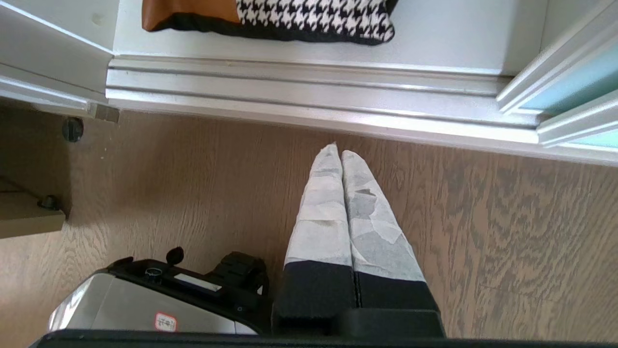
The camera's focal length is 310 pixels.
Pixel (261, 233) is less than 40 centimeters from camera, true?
nope

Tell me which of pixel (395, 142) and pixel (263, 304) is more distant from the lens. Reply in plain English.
That's pixel (395, 142).

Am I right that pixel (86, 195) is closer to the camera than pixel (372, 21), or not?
nope

